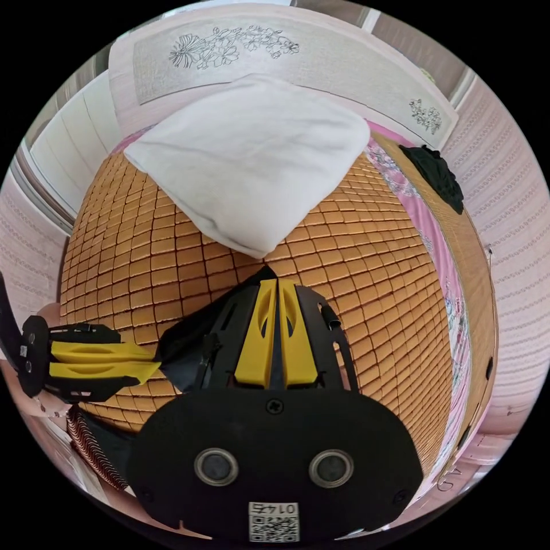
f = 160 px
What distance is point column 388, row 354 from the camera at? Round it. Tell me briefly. Somewhere near 20 cm.
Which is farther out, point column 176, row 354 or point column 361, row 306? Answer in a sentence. My answer is point column 361, row 306.
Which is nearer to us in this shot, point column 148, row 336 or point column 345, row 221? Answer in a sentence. Point column 148, row 336 is closer to the camera.
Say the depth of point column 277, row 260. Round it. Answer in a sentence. It's roughly 21 cm from the lens.
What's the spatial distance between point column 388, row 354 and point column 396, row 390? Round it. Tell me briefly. ~7 cm
